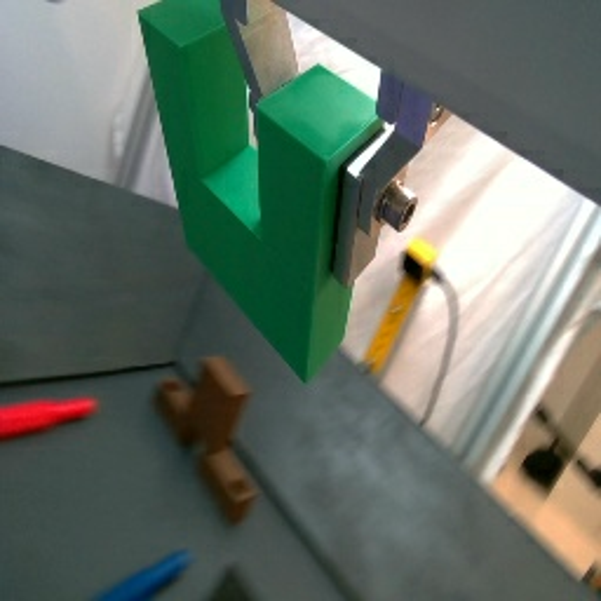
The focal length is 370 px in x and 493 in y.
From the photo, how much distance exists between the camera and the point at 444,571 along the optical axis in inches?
17.74

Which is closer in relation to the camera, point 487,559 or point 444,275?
point 487,559

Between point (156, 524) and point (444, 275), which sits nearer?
point (156, 524)

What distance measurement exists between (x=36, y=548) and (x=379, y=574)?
36.7 cm

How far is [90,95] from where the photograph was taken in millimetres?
831

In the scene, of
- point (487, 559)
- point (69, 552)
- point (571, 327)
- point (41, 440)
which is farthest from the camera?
point (571, 327)

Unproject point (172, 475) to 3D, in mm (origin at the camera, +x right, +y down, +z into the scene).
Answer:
(-145, 155, 439)

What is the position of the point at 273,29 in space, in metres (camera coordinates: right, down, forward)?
(-0.007, -0.068, 0.121)

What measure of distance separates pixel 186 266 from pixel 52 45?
0.474m

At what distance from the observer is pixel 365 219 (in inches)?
4.56

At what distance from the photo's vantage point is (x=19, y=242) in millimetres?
420

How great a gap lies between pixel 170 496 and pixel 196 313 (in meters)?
0.282

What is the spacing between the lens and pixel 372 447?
1.726ft

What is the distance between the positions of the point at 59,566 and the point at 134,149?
2.633 feet

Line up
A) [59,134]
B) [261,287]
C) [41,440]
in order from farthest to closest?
[59,134] → [41,440] → [261,287]

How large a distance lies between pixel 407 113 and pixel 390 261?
22.65 inches

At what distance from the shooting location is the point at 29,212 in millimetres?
431

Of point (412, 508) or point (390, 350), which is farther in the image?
point (390, 350)

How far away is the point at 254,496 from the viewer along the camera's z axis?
1.458 ft

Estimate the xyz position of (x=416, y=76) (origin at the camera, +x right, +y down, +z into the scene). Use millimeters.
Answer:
(25, -34, 73)

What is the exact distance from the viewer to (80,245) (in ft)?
1.583

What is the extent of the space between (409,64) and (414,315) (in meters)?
0.580

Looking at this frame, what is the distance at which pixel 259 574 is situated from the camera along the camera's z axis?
1.323 ft
